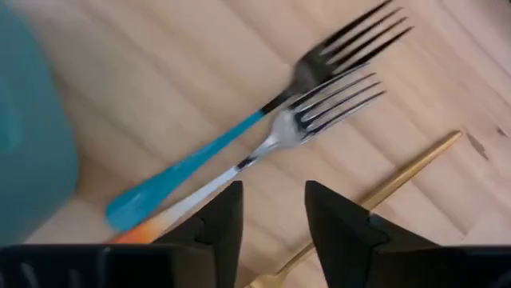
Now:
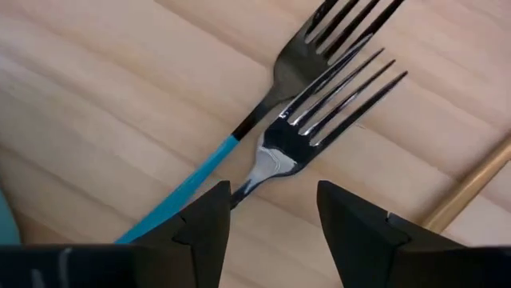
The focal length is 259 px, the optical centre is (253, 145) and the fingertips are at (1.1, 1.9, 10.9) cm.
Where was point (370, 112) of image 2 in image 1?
[354, 113]
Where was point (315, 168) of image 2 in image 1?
[309, 146]
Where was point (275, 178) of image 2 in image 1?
[280, 149]
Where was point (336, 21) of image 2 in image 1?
[346, 44]
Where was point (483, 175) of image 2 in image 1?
[414, 168]
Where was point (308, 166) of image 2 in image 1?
[304, 143]
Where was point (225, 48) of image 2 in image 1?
[261, 46]
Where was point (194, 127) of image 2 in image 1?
[227, 101]
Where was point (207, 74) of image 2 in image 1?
[244, 63]
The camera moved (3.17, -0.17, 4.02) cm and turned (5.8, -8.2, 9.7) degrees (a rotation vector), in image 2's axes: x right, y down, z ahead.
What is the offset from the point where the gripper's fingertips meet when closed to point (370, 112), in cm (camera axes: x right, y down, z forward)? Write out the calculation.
In image 1: (354, 113)
Lens distortion: small
With the camera's turn undone = (354, 113) rotated by (-5.8, 8.2, -9.7) degrees = (393, 117)
Disparity in x = 393 − 370 = 23 px
Pixels from centre = 393 − 253 = 140 px
Depth = (focal length × move right − pixels from centre × move ahead) / disparity = (259 × 3.17 − 140 × 4.02) / 23 = (821.03 − 562.8) / 23 = 258.23 / 23 = 11.2 cm
Right of the camera = (x − centre x) × depth / focal length = (370 − 253) × 11.2 / 259 = 5.1 cm
Down from the camera = (y − centre y) × depth / focal length = (112 − 145) × 11.2 / 259 = -1.4 cm
From the fingertips = (right, down, depth) − fingertips = (5.1, -1.4, 11.2) − (1.1, 1.9, 10.9) = (4.0, -3.3, 0.3) cm
Between the fingers? no
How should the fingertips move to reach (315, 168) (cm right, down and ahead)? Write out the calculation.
In image 1: (309, 146)
Lens distortion: small
With the camera's turn undone = (309, 146) rotated by (-5.8, 8.2, -9.7) degrees = (351, 160)
Disparity in x = 351 − 315 = 36 px
Pixels from centre = 351 − 253 = 98 px
Depth = (focal length × move right − pixels from centre × move ahead) / disparity = (259 × 3.17 − 98 × 4.02) / 36 = (821.03 − 393.96) / 36 = 427.07 / 36 = 11.9 cm
Right of the camera = (x − centre x) × depth / focal length = (315 − 253) × 11.9 / 259 = 2.8 cm
Down from the camera = (y − centre y) × depth / focal length = (168 − 145) × 11.9 / 259 = 1.1 cm
From the fingertips = (right, down, depth) − fingertips = (2.8, 1.1, 11.9) − (1.1, 1.9, 10.9) = (1.7, -0.8, 1.0) cm
Between the fingers? maybe
